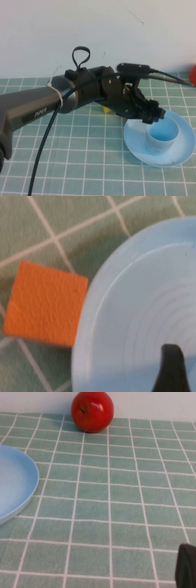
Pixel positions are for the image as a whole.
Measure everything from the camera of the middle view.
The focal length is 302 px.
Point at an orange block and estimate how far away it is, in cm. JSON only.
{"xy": [46, 303], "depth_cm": 15.5}
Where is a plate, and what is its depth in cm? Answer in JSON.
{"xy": [121, 319], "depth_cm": 19.9}
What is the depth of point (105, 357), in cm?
18.9
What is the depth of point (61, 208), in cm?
20.7
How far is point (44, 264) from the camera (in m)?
0.193
